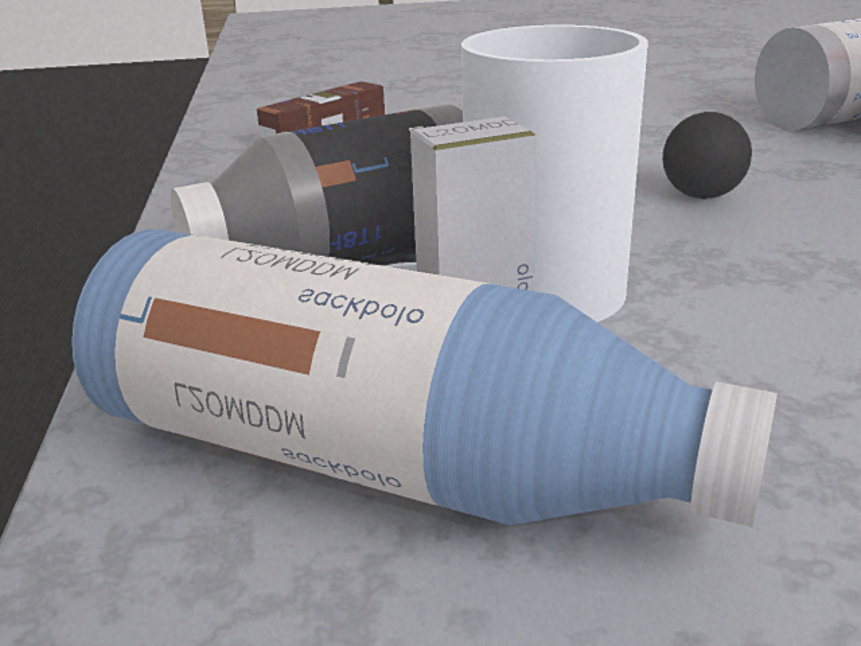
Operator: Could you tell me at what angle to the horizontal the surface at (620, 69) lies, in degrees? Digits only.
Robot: 90
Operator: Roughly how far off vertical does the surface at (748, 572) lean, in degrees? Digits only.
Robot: 90
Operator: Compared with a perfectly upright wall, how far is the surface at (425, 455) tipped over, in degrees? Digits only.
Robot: 3
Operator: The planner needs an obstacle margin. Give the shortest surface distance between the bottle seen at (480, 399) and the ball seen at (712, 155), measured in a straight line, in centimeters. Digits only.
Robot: 19.0
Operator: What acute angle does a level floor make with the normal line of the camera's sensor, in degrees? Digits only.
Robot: 29
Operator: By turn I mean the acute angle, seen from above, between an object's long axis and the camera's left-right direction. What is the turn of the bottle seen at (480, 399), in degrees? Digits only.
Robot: 24
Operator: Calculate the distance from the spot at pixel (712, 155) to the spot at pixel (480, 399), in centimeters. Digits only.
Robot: 24.4
